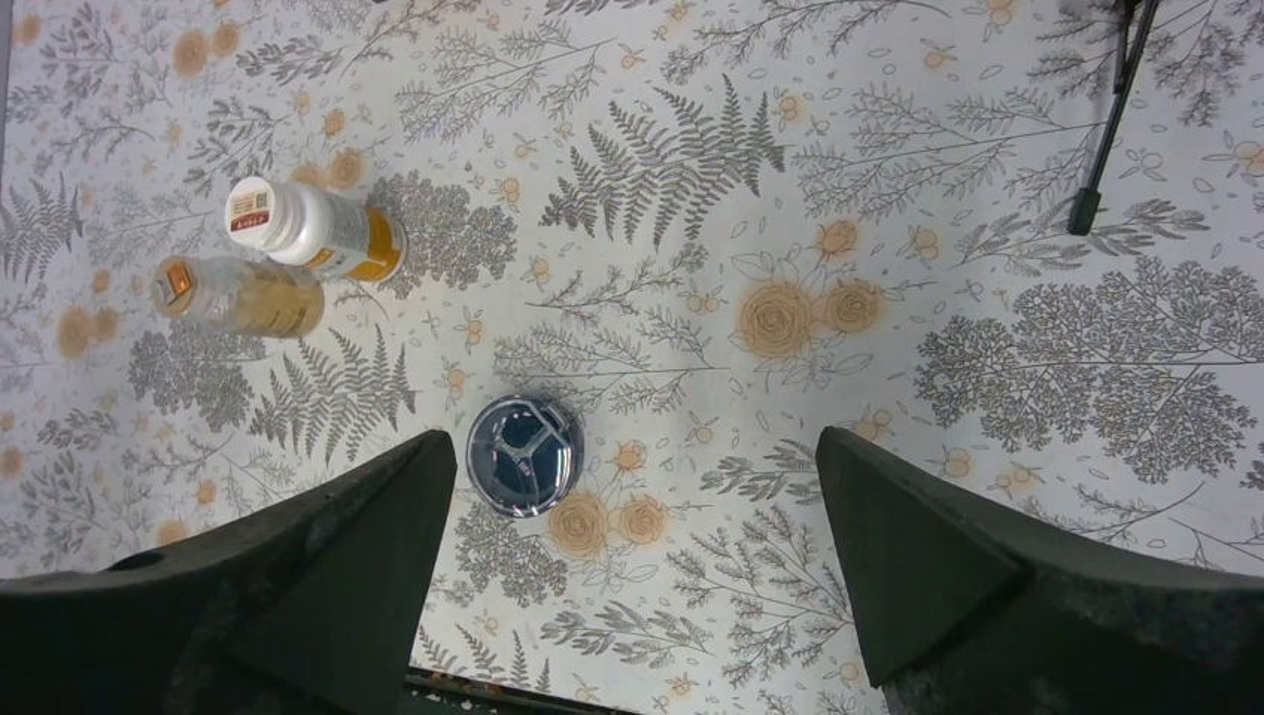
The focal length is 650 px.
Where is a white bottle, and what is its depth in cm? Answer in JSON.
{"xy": [327, 234], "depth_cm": 38.3}
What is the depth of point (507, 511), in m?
0.395
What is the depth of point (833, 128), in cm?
36.0
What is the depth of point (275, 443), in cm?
48.3
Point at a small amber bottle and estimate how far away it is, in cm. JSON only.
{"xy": [243, 297], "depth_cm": 41.0}
